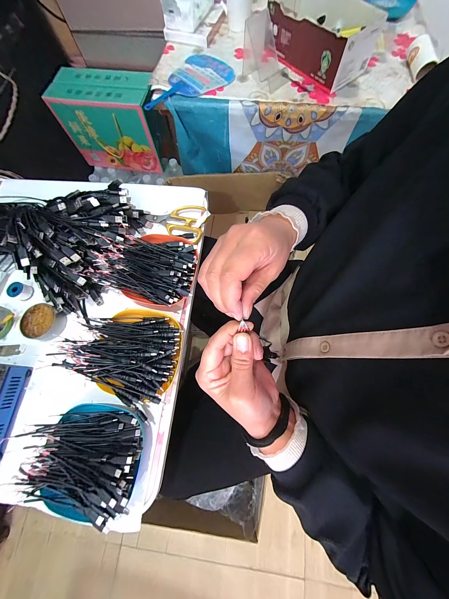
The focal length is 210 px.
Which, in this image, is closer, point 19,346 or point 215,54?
point 19,346

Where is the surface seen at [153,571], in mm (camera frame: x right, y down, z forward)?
(-226, 865, 680)

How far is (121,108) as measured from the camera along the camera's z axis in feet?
2.093

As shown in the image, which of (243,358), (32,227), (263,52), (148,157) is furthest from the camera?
(148,157)

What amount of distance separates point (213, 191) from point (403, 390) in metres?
0.764

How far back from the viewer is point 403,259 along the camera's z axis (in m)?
0.181

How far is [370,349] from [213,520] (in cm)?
65.2

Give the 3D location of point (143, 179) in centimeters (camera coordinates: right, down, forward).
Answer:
(-32.0, -47.4, 84.2)

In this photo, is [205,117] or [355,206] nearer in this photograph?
[355,206]

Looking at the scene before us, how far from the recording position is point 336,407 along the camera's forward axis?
0.694 ft

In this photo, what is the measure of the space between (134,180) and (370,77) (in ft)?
2.606

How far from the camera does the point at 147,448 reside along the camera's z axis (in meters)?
0.327

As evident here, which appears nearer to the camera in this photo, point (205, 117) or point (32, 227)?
point (32, 227)

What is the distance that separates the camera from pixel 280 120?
54.6cm

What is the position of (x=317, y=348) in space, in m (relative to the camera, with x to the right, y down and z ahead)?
(0.105, 0.055, 0.241)

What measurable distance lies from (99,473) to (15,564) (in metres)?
0.941

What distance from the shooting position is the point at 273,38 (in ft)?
1.747

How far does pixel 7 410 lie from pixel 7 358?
9.7cm

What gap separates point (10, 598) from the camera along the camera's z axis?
675 mm

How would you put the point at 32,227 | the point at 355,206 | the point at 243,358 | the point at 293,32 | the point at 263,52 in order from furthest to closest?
the point at 263,52
the point at 293,32
the point at 32,227
the point at 355,206
the point at 243,358

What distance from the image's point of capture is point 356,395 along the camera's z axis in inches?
7.67

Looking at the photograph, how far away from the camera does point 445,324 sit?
0.154 meters
